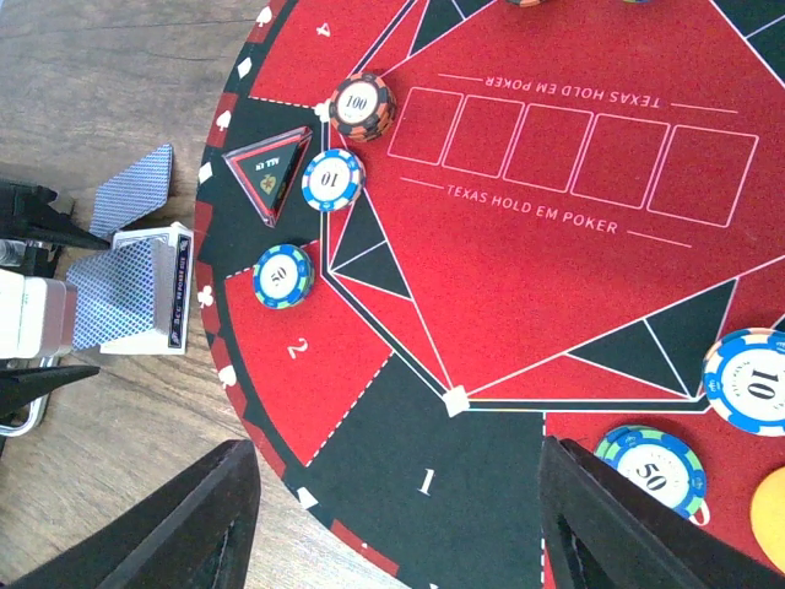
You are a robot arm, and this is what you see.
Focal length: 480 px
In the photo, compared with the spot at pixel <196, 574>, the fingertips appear higher.
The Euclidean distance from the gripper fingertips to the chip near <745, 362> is 17.2 cm.
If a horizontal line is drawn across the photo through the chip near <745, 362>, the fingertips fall below it.
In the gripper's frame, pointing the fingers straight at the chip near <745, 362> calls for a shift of 14.1 cm right and 3.5 cm down.
